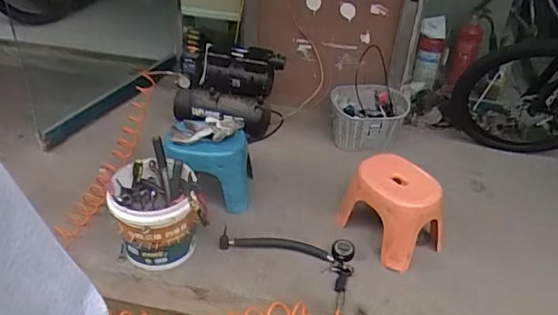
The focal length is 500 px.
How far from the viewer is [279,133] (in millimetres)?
2294

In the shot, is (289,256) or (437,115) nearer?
(289,256)

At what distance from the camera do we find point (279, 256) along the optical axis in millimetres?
1642

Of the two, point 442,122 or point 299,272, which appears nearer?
point 299,272

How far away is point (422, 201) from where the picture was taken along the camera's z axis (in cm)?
153.6

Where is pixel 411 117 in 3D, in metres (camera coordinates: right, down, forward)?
(0.618, -0.186, 2.343)

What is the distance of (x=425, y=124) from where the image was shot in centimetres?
235.9

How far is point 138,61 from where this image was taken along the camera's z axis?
2.396 m

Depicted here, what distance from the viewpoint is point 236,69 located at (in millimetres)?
1944

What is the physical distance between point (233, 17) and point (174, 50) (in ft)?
1.051

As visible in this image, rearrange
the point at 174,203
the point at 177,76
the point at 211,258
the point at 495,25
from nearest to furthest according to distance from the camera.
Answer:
the point at 174,203 → the point at 211,258 → the point at 177,76 → the point at 495,25

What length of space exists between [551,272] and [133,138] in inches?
63.55

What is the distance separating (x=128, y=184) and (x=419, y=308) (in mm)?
970

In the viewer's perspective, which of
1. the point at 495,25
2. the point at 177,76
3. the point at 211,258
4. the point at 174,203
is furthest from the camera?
the point at 495,25

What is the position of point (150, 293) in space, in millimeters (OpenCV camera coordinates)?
(-402, 426, 1577)

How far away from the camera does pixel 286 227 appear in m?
1.864

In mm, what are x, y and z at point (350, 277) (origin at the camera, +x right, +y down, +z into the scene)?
(225, 378, 1584)

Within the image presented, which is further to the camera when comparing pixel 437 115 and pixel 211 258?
pixel 437 115

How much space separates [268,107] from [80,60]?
110.8 cm

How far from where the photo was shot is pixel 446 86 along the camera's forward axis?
7.799 ft

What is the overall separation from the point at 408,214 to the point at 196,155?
27.75 inches

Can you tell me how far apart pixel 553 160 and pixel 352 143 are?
797mm

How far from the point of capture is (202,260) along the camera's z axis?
1575 mm
